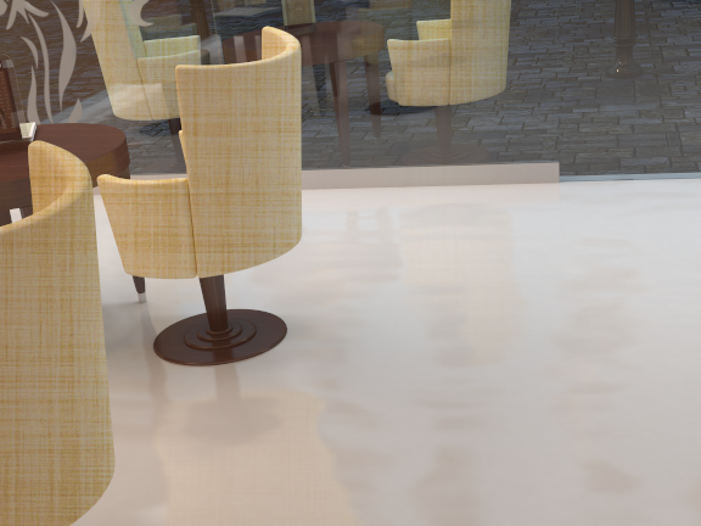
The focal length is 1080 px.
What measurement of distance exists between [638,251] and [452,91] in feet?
4.52

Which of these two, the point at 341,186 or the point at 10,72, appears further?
the point at 341,186

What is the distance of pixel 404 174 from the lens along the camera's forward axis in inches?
213

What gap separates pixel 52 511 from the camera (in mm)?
2068

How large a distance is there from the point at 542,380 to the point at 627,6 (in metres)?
2.29

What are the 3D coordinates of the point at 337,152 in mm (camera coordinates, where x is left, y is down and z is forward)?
(64, -548, 5445)

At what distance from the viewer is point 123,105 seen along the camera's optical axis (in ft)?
18.4

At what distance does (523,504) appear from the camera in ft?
8.75

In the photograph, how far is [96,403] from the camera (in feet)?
7.07

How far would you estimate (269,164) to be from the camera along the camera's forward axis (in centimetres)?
339

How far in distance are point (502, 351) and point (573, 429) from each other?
57 cm

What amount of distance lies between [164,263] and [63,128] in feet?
3.40

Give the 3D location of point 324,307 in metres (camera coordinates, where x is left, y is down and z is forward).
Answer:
(0.10, 0.17, 4.02)

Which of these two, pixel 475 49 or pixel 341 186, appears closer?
pixel 475 49

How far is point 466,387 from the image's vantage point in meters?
3.30

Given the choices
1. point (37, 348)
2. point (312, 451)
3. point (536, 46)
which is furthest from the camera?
point (536, 46)

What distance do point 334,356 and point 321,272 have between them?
32.4 inches

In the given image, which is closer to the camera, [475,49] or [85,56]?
[475,49]

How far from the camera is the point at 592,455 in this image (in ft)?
9.37

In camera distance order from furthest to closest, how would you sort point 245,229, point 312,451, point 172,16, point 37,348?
point 172,16, point 245,229, point 312,451, point 37,348

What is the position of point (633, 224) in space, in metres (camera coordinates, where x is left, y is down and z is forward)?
(-1.19, -0.16, 4.57)

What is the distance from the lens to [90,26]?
550 cm

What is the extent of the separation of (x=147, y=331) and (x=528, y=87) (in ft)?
7.36
